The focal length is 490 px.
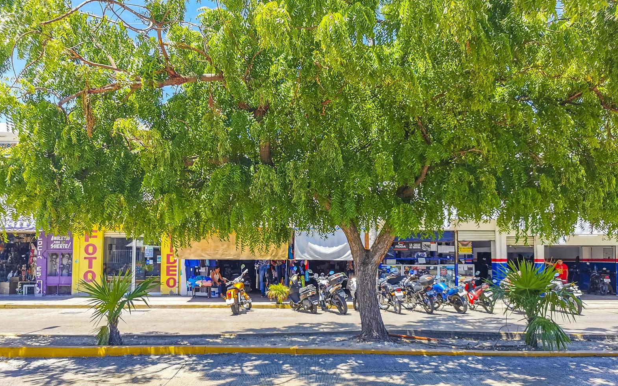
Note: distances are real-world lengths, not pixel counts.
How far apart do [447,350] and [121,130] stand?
7.53 m

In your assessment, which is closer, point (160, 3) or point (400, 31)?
point (400, 31)

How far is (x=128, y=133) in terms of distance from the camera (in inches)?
342

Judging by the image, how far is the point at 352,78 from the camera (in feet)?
24.9

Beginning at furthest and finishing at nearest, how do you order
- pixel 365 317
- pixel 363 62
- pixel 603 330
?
pixel 603 330, pixel 365 317, pixel 363 62

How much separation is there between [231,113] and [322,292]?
8591 mm

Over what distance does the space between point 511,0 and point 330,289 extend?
10524 millimetres

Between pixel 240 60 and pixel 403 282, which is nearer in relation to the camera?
pixel 240 60

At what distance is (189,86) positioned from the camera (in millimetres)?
10062

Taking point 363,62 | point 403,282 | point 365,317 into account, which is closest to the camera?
point 363,62

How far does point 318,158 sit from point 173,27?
11.6 feet

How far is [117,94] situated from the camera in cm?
1008

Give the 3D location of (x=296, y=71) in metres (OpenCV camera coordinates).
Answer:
(-0.21, -2.07, 8.44)

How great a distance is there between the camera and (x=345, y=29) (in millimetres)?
6641

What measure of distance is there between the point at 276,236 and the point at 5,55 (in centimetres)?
617

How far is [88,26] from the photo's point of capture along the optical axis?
32.0 feet

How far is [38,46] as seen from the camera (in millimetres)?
8764

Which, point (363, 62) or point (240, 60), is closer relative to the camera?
point (363, 62)

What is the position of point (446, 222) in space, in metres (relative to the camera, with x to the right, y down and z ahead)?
(5.42, 1.16, 19.52)

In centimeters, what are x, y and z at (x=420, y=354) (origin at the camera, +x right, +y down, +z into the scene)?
(219, 317, 970)

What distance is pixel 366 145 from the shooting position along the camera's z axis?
9696 millimetres

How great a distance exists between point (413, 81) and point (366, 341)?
19.1 ft

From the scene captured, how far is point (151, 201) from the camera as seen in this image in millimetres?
9819
